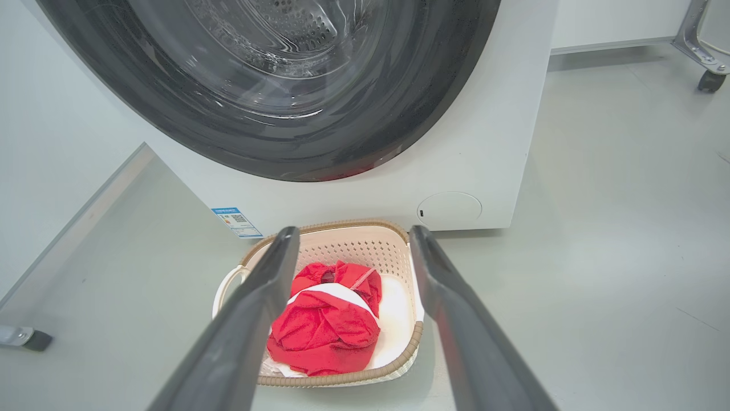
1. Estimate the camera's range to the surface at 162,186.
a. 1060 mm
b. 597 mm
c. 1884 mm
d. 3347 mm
a
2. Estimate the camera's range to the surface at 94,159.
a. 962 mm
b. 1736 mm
a
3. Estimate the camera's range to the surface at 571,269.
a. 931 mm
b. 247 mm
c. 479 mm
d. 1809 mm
c
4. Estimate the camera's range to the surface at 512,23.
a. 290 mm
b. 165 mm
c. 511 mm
a
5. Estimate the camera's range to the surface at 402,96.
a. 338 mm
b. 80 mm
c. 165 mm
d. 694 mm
a
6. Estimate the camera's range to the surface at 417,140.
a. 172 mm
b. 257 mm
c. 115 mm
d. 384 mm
d
